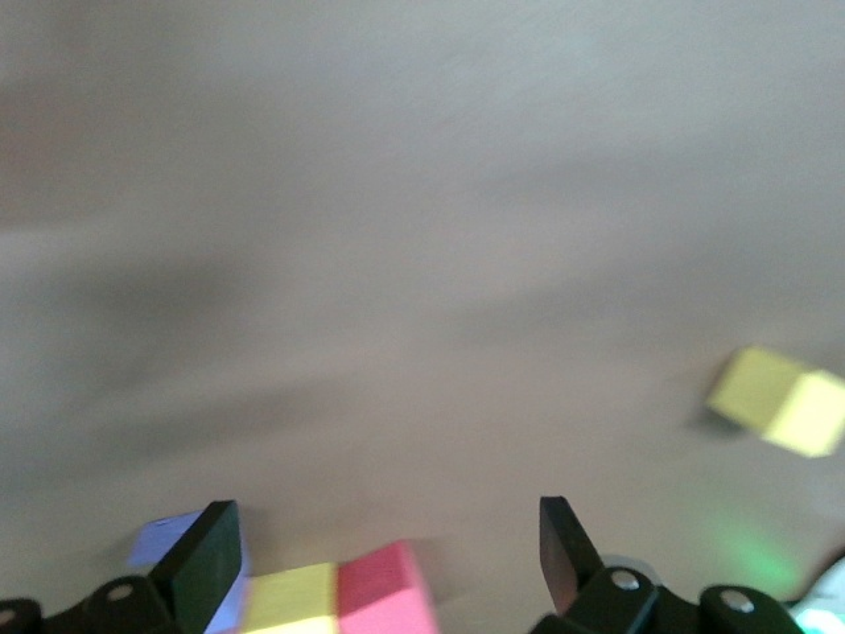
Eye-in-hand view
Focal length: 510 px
**Question:** How much does the wrist need to advance for the fingertips to be even with the pink block located at [383, 593]?
A. 54mm
B. 190mm
C. 29mm
D. 101mm
**Answer:** B. 190mm

**Question:** My fingers vs the pink block located at [383, 593]: how far apart, left to right, in millimeters?
**Answer:** left: 18mm

**Question:** How much should the hand move up or down, in its own frame, to line up with the pink block located at [383, 593]?
A. up: 164mm
B. down: 164mm
**Answer:** B. down: 164mm

